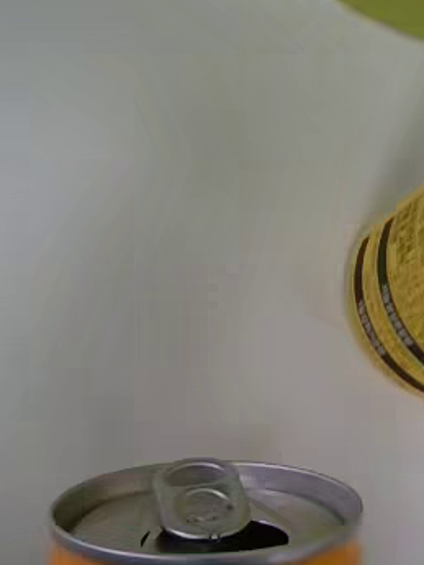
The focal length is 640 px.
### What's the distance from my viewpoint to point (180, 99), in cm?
~21 centimeters

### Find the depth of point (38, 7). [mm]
~206 millimeters

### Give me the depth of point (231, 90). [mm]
~215 millimeters

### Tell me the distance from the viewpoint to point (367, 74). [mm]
~234 millimeters

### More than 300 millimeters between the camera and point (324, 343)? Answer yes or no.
No

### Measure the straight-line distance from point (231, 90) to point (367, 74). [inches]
~2 inches

